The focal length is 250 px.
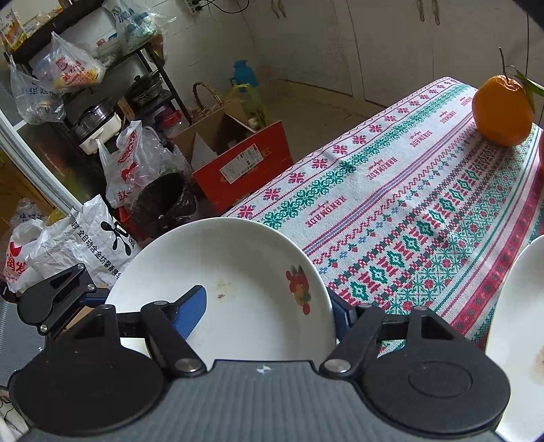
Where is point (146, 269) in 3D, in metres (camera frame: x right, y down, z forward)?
(-0.086, 0.027, 0.172)

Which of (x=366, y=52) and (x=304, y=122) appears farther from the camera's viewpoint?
(x=304, y=122)

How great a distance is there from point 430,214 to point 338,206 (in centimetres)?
7.8

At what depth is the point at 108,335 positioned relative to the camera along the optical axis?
65 mm

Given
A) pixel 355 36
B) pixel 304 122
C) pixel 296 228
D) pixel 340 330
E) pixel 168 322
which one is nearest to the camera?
pixel 168 322

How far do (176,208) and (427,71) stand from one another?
3.458 feet

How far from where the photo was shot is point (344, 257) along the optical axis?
0.174 metres

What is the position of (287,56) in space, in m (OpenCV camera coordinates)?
(0.145, -1.079, 1.265)

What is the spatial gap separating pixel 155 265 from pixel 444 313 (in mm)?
204

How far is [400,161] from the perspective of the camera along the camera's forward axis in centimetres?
20.8

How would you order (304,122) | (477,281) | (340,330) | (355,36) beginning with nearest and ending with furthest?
(340,330) < (477,281) < (355,36) < (304,122)

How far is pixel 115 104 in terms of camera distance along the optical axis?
1009mm

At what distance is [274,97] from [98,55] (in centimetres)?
111.0

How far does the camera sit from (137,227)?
859 millimetres

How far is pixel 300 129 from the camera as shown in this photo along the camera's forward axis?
4.149 feet

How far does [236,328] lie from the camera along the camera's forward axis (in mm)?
151

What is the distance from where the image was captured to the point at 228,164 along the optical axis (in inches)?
27.76

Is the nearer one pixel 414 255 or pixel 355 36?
pixel 414 255

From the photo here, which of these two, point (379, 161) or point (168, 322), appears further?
point (379, 161)

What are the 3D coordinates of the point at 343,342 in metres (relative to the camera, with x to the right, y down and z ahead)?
(0.024, 0.033, 0.069)

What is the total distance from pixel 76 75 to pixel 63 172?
470 millimetres

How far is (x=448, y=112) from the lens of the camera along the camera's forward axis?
22.4 centimetres

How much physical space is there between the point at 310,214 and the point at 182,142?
33.43 inches
